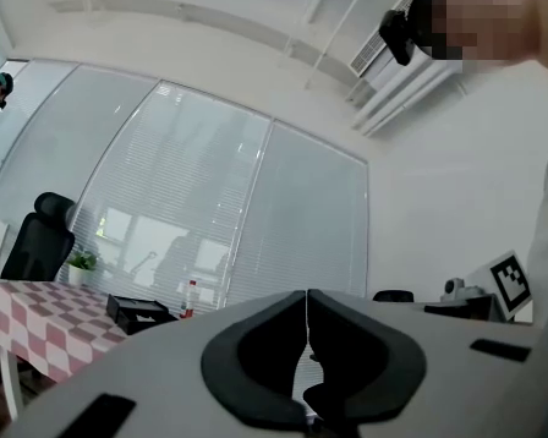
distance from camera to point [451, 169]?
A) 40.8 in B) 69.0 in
A
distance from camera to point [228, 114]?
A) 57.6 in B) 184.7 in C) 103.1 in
A
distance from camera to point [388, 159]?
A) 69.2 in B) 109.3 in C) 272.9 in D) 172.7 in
A
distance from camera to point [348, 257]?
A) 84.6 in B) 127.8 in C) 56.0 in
C
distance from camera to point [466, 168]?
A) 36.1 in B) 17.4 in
A
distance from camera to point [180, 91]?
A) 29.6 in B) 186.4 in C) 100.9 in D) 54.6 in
D
